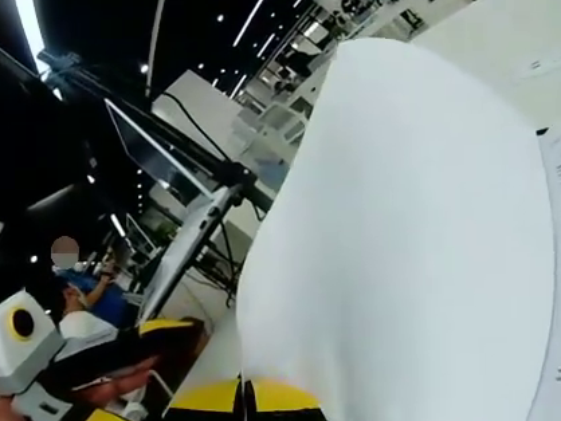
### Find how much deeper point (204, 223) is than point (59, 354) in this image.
243 mm

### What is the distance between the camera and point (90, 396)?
161 mm

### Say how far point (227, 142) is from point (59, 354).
4248 mm

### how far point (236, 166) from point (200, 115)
4075 mm

